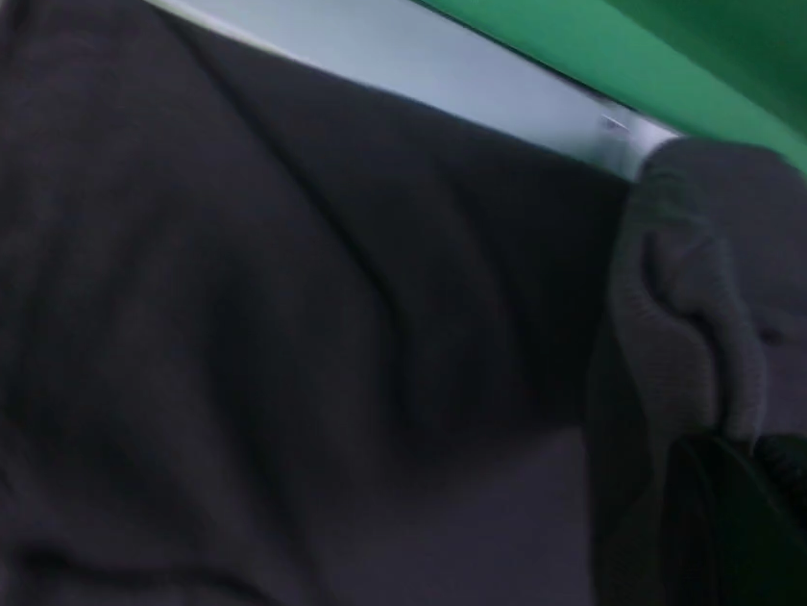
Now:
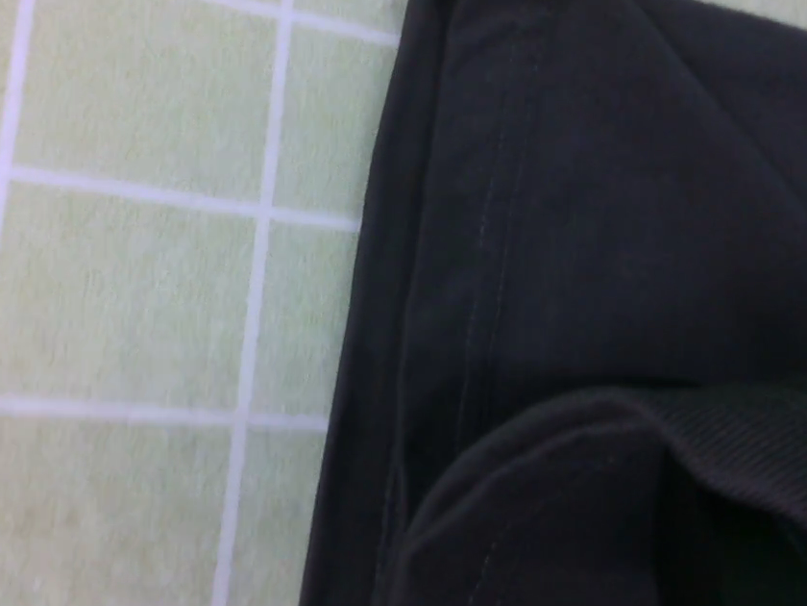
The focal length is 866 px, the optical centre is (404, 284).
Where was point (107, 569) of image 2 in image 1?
out of view
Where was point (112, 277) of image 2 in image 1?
out of view
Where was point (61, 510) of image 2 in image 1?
out of view
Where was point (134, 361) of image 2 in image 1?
out of view
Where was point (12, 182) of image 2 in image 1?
out of view
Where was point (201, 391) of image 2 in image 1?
out of view
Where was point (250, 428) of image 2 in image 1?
out of view
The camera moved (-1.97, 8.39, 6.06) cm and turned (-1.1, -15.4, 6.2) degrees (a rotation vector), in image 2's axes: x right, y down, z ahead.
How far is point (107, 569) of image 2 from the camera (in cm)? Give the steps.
Match in image 1: out of view, so can't triangulate
Estimated depth ≈ 15.6 cm
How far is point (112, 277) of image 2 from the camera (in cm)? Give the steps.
Match in image 1: out of view, so can't triangulate
Estimated depth ≈ 16.0 cm
